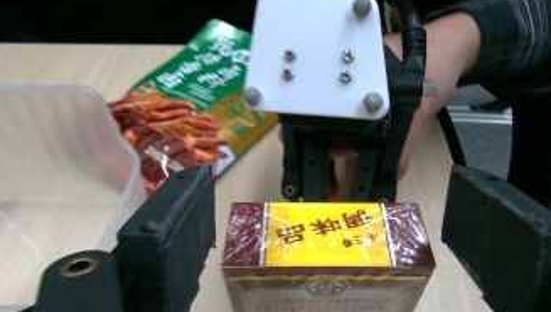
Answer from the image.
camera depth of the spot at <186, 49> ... 16.7 inches
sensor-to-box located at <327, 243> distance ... 3.4 inches
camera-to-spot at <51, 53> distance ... 18.1 inches
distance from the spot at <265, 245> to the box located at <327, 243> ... 0.6 inches
